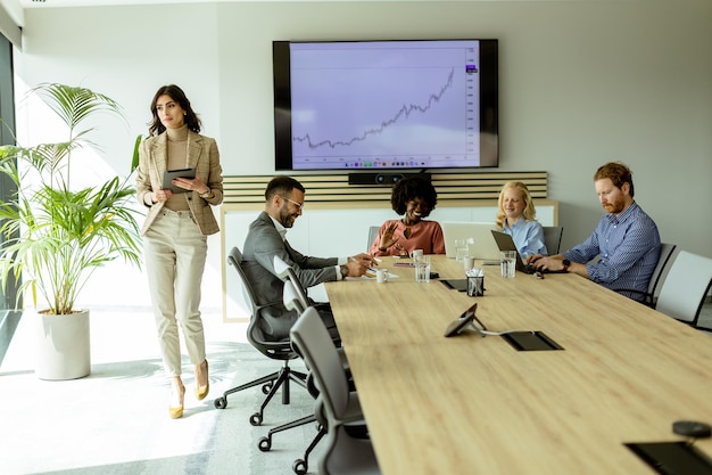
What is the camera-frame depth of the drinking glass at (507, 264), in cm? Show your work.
Edges: (508, 250), (508, 278)
True span across the line of sight ≈ 15.2 cm
Apparent span = 278 − 250 = 28 px
Focal length ≈ 820 px
Distance = focal length × true span / apparent span = 820 × 15.2 / 28 = 445.1 cm
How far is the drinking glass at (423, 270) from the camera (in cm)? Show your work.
Edges: (423, 255), (423, 282)
True span across the line of sight ≈ 14.7 cm
Apparent span = 282 − 255 = 27 px
Distance = focal length × true span / apparent span = 820 × 14.7 / 27 = 446.4 cm
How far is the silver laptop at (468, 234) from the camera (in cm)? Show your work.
Edges: (444, 240), (495, 241)
True span across the line of sight ≈ 33.3 cm
Apparent span = √((495 − 444)² + (241 − 240)²) = 51 px
Distance = focal length × true span / apparent span = 820 × 33.3 / 51 = 535.4 cm
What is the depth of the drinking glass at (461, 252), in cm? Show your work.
Edges: (461, 239), (462, 262)
True span across the line of sight ≈ 14.6 cm
Apparent span = √((462 − 461)² + (262 − 239)²) = 23 px
Distance = focal length × true span / apparent span = 820 × 14.6 / 23 = 520.5 cm
